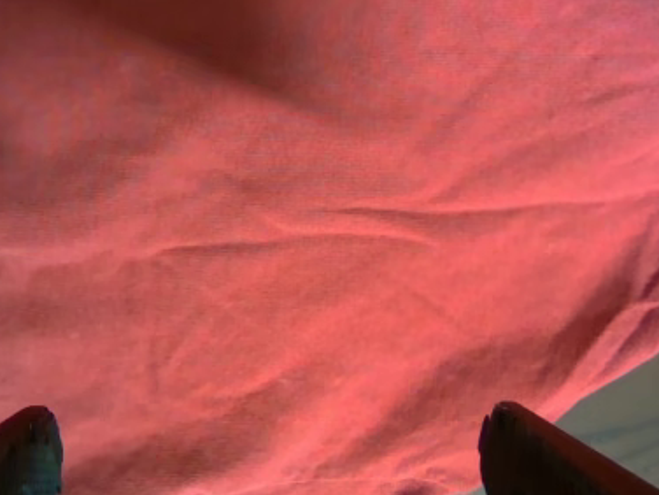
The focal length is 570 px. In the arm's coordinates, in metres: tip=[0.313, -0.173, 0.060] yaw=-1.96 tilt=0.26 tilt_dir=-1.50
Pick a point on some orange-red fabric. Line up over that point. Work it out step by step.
Orange-red fabric: at (258, 186)
Where the gripper would land: (210, 270)
Error right in the picture ≈ 0.013 m
Error up in the picture ≈ 0.023 m
Picture right, in the arm's axes = (cos(yaw), sin(yaw)) = (cos(-1.96), sin(-1.96)) = (-0.379, -0.925)
Picture up, in the arm's axes = (-sin(yaw), cos(yaw)) = (0.925, -0.379)
Move = error right × picture right + error up × picture up = 0.013 × (-0.379, -0.925) + 0.023 × (0.925, -0.379) = (0.016, -0.021) m
New position = tip + move = (0.313, -0.173) + (0.016, -0.021) = (0.329, -0.194) m
Length of the move = √(0.016² + (-0.021)²) = 0.026 m
Already lined up (within 0.02 m)? 0.026 ≥ 0.02, so no
